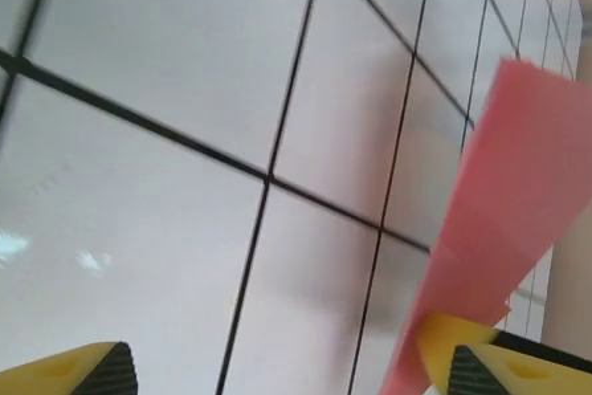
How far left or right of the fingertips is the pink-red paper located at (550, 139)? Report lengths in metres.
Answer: right 0.115
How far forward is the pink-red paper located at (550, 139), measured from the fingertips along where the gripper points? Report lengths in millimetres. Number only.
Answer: 145
